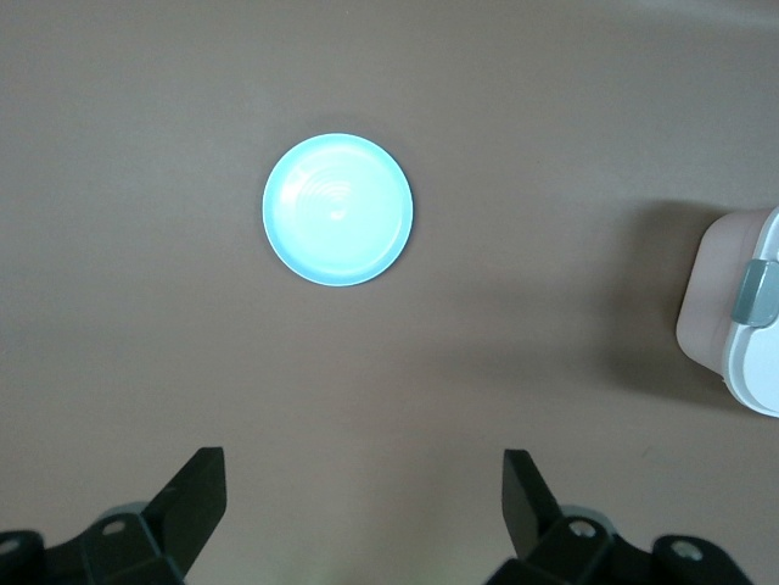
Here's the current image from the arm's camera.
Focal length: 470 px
From this vantage point, how far off is the light blue plate, in inches? Answer: 23.3
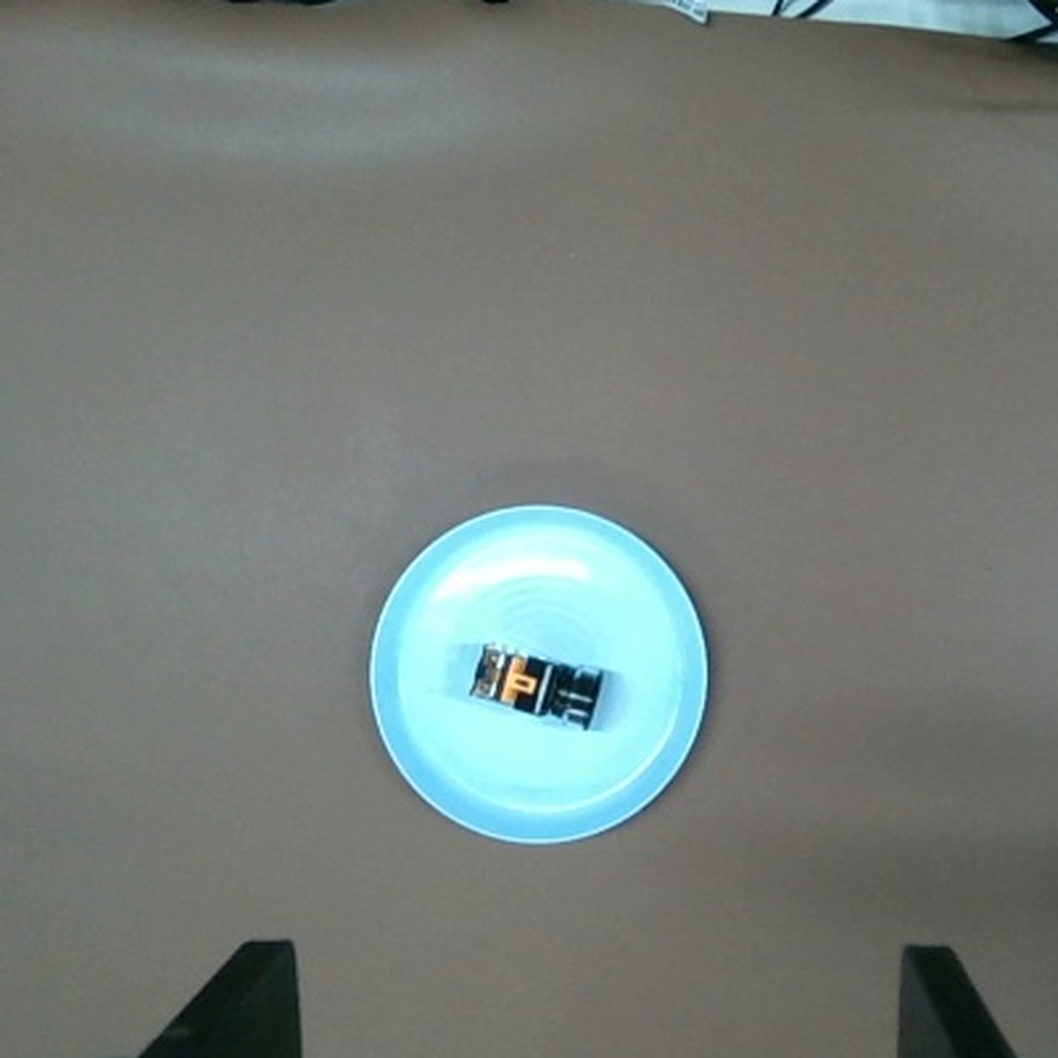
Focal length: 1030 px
From this vantage point, how far off is the light blue plate, in inches? Answer: 22.6
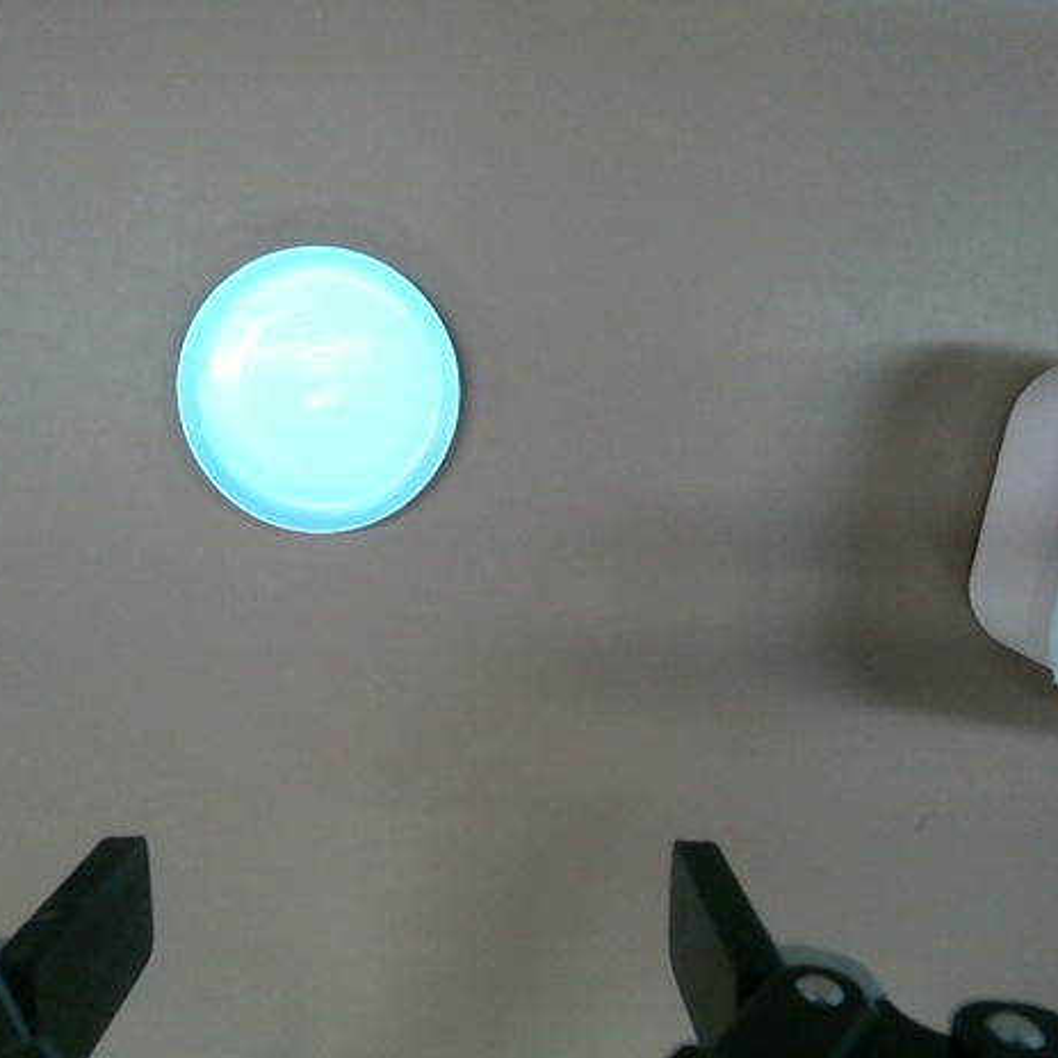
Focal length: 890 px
From this vantage point, how far off is the light blue plate, in inches? Answer: 23.2
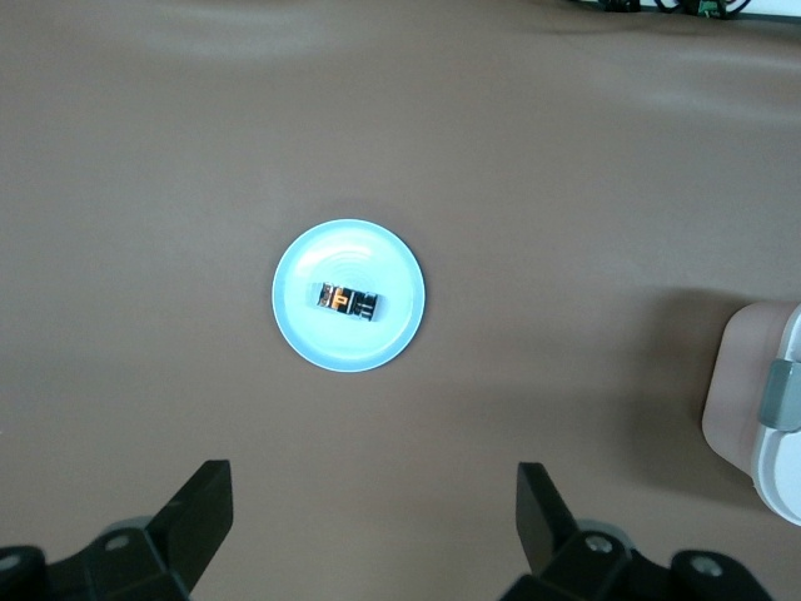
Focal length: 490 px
From this vantage point, how far off is the light blue plate, in inches? Answer: 23.6
